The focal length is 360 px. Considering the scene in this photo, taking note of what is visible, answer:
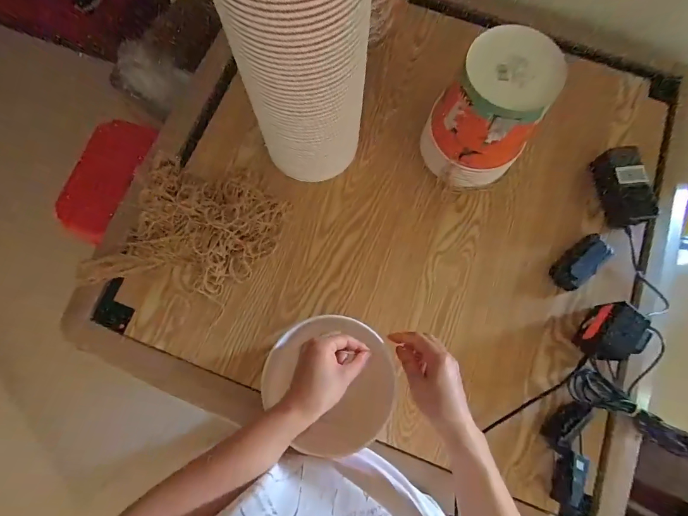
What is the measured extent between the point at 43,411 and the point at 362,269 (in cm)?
58.6

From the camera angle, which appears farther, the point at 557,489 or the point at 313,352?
the point at 557,489

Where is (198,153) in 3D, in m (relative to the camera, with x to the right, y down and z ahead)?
(-0.263, -0.189, 0.643)

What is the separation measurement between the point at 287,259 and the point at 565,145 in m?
0.565

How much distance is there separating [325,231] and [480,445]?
385mm

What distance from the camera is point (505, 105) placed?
18.28 inches

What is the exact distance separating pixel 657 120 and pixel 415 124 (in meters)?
0.454

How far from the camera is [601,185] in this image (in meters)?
0.632

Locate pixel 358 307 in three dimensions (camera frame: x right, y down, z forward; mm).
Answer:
(25, 82, 588)

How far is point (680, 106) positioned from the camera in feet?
2.195

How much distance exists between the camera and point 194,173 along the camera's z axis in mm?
613

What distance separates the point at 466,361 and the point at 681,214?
49.2cm

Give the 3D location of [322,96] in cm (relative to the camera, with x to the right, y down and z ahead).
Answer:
(-3.0, -23.2, 51.1)

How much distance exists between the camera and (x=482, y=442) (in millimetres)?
378

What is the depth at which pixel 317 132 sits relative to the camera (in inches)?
22.34

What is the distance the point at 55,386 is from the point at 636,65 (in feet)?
4.027

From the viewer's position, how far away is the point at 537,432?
548mm

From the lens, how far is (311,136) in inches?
22.48

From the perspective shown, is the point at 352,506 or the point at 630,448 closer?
the point at 352,506

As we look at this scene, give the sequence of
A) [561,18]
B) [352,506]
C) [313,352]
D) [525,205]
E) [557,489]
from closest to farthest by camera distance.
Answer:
[352,506]
[313,352]
[557,489]
[525,205]
[561,18]

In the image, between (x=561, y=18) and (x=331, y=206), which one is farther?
(x=561, y=18)

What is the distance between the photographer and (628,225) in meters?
0.615

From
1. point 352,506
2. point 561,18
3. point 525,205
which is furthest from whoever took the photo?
point 561,18
